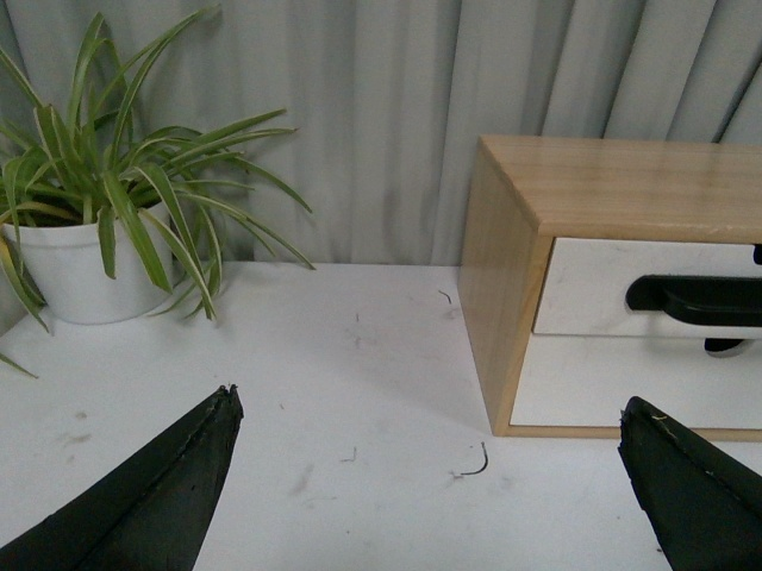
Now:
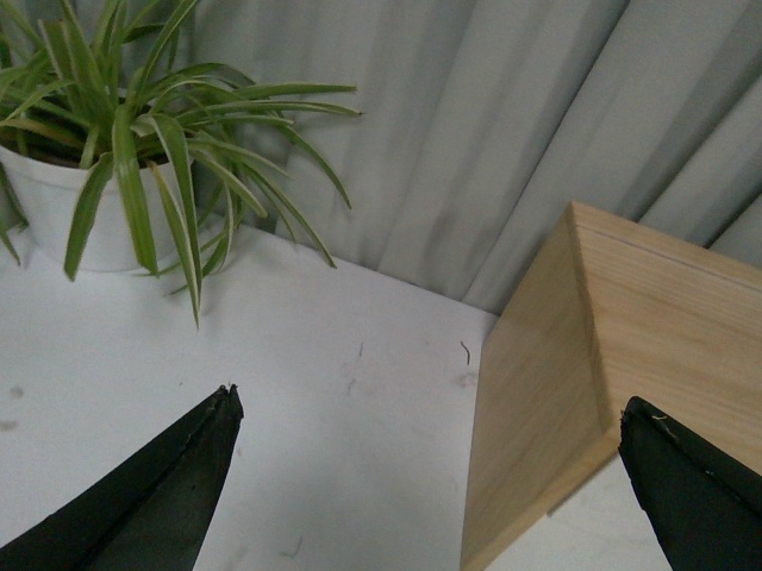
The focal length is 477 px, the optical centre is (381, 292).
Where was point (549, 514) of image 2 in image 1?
[533, 332]
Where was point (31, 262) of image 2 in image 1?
[56, 330]
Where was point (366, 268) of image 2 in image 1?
[341, 263]
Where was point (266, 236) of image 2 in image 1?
[247, 263]
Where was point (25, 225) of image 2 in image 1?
[42, 305]
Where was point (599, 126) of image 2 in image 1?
[479, 75]
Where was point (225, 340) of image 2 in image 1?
[241, 339]
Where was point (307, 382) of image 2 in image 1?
[321, 349]
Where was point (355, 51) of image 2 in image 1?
[276, 81]
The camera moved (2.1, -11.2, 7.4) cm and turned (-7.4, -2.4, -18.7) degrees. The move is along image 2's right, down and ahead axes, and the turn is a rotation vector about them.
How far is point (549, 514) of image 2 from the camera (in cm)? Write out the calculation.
In image 1: (533, 332)
Lens distortion: small
Without the rotation = (533, 332) rotated by (7.4, 2.4, 18.7) degrees = (542, 322)
Disparity in y = 322 - 514 = -192 px
Pixels from centre = 322 - 292 = 30 px
Depth = (focal length * move down - pixels from centre * move ahead) / disparity = (477 * (-11.2) - 30 * 7.4) / (-192) = (-5342.4 - 222) / (-192) = -5564.4 / (-192) = 29.0 cm
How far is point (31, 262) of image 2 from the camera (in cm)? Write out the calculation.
In image 1: (56, 330)
Lens distortion: small
Without the rotation = (56, 330) rotated by (7.4, 2.4, 18.7) degrees = (95, 168)
Disparity in y = 168 - 262 = -94 px
Pixels from centre = 168 - 292 = -124 px
Depth = (focal length * move down - pixels from centre * move ahead) / disparity = (477 * (-11.2) - (-124) * 7.4) / (-94) = (-5342.4 - (-917.6)) / (-94) = -4424.8 / (-94) = 47.1 cm
